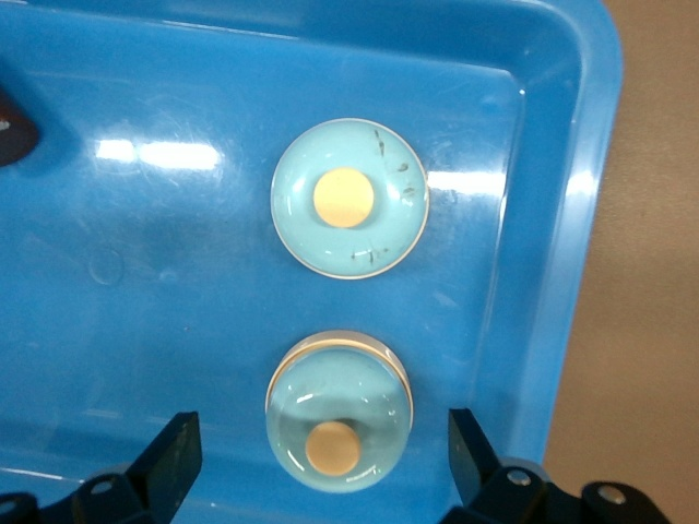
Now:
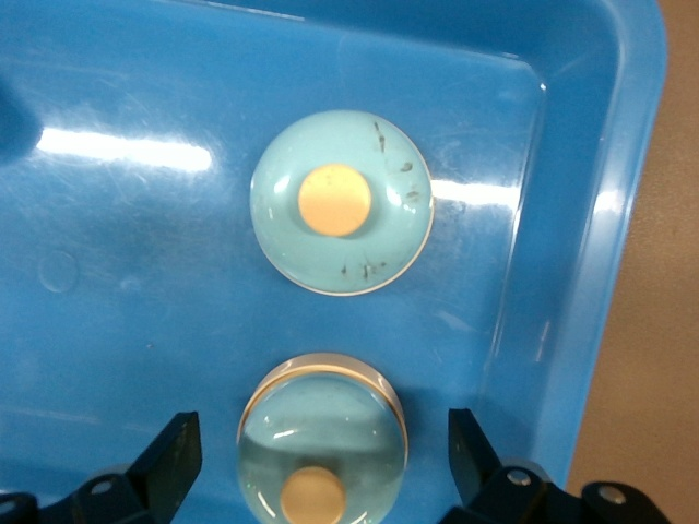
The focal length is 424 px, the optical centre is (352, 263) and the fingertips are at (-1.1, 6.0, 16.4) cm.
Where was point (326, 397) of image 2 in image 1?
[341, 366]
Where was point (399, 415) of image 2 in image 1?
[404, 380]
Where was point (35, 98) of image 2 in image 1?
[82, 117]
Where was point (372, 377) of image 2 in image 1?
[380, 349]
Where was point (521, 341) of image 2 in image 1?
[507, 318]
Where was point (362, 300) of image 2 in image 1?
[369, 282]
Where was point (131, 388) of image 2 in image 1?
[172, 366]
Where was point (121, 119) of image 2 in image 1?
[156, 133]
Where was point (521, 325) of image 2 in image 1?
[506, 304]
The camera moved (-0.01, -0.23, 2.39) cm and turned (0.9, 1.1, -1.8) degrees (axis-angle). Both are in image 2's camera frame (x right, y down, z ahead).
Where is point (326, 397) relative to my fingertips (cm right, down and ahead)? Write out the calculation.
Same point in image 1: (341, 366)
Lens distortion: small
Corrected for the turn = (341, 366) rotated by (-0.9, -1.1, 1.8) degrees = (329, 373)
Shift in y = 373 - 397 = -24 px
Pixels from centre = 373 - 263 = 110 px
Depth = (focal length * move down - pixels from centre * move ahead) / shift = (424 * (-0.23) - 110 * 2.39) / (-24) = (-97.52 - 262.9) / (-24) = -360.42 / (-24) = 15.0 cm
Right of the camera = (x - centre x) * depth / focal length = (326 - 352) * 15.0 / 424 = -0.9 cm
Down from the camera = (y - centre y) * depth / focal length = (397 - 263) * 15.0 / 424 = 4.7 cm
From the fingertips = (right, down, depth) - fingertips = (-0.9, 4.7, 15.0) - (-1.1, 6.0, 16.4) = (0.2, -1.3, -1.4) cm
If I closed now, would that point be between the fingertips? maybe
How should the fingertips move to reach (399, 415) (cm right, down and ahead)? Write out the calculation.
Same point in image 1: (404, 380)
Lens distortion: small
Corrected for the turn = (404, 380) rotated by (-0.9, -1.1, 1.8) degrees = (392, 388)
Shift in y = 388 - 415 = -27 px
Pixels from centre = 388 - 263 = 125 px
Depth = (focal length * move down - pixels from centre * move ahead) / shift = (424 * (-0.23) - 125 * 2.39) / (-27) = (-97.52 - 298.75) / (-27) = -396.27 / (-27) = 14.7 cm
Right of the camera = (x - centre x) * depth / focal length = (399 - 352) * 14.7 / 424 = 1.6 cm
Down from the camera = (y - centre y) * depth / focal length = (415 - 263) * 14.7 / 424 = 5.3 cm
From the fingertips = (right, down, depth) - fingertips = (1.6, 5.3, 14.7) - (-1.1, 6.0, 16.4) = (2.7, -0.7, -1.7) cm
If I closed now, would that point be between the fingertips? maybe
